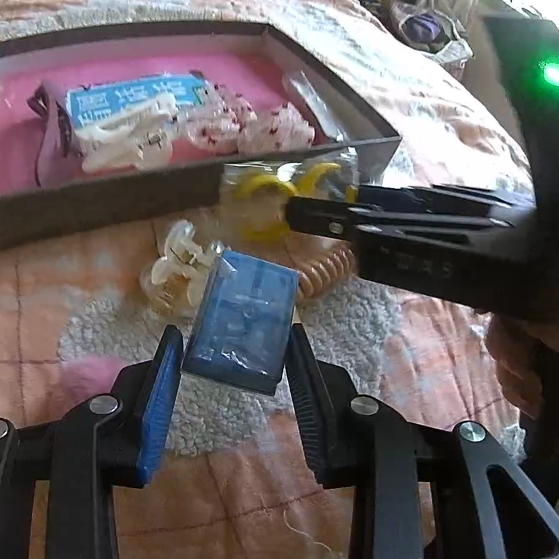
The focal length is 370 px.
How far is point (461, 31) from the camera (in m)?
1.245
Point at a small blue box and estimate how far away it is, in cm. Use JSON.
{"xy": [237, 346], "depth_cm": 11.1}
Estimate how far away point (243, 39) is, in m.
0.355
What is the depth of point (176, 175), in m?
0.181
